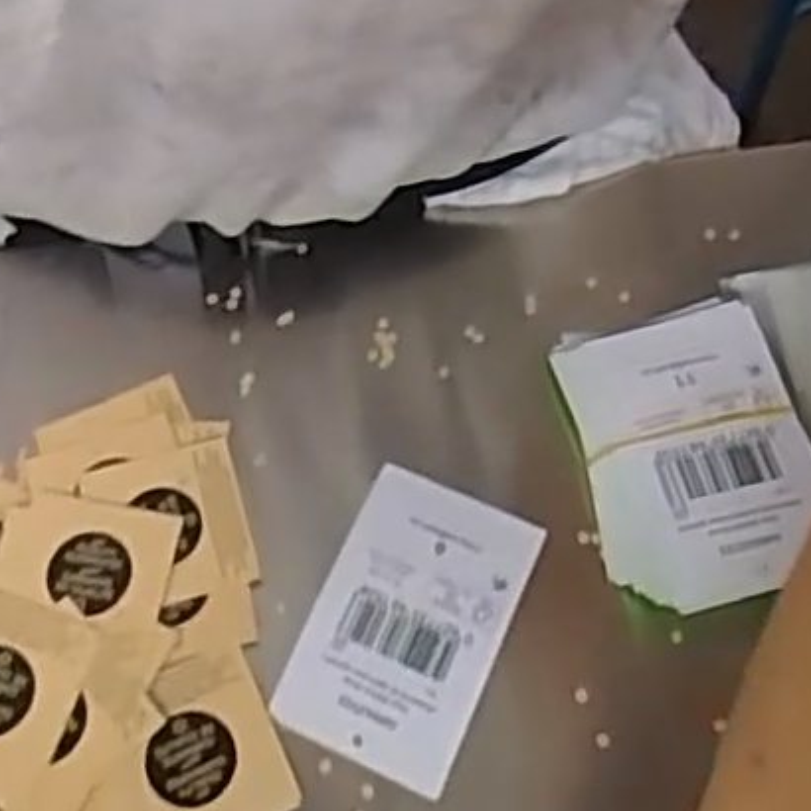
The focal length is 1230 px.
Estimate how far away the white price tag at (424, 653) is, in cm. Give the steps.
Edges: (469, 496), (354, 764)
True span ≈ 7.8 cm
Apparent span = √((469 − 354)² + (764 − 496)²) = 292 px
Depth = focal length × true span / apparent span = 1230 × 7.8 / 292 = 32.9 cm
